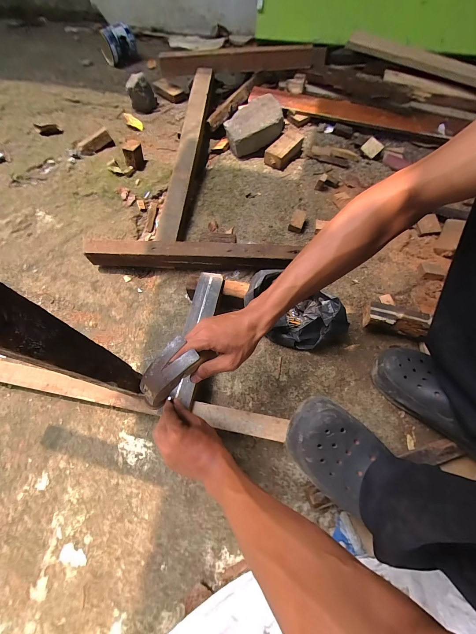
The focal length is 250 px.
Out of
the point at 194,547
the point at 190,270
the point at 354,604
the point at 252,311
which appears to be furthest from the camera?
the point at 190,270

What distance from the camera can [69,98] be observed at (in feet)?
3.22

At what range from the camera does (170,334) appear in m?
0.60

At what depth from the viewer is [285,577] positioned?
19.0cm

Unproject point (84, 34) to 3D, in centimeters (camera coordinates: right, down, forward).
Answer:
(-65.5, -120.5, 107.3)

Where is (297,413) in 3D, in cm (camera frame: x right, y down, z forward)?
(9.0, 14.8, 38.4)

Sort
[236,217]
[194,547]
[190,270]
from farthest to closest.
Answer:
[236,217] → [190,270] → [194,547]

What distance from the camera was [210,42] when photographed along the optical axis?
3.888 feet

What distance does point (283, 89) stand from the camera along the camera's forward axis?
103.8 centimetres

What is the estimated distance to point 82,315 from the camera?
24.39 inches

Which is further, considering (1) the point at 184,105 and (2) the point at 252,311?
(1) the point at 184,105

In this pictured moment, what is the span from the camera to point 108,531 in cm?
43.5

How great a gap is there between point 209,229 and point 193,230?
0.154 ft

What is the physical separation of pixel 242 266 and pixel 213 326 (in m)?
0.33

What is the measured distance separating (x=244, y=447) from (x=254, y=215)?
1.987 ft

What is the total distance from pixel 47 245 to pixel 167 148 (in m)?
0.52

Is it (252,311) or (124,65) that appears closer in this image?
(252,311)

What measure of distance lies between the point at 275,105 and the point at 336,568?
1.16m

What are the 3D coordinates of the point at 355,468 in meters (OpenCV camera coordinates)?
(0.169, 0.217, 0.360)

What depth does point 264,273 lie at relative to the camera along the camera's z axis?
509 millimetres

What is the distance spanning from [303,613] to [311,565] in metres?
0.03

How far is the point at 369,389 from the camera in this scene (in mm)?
529
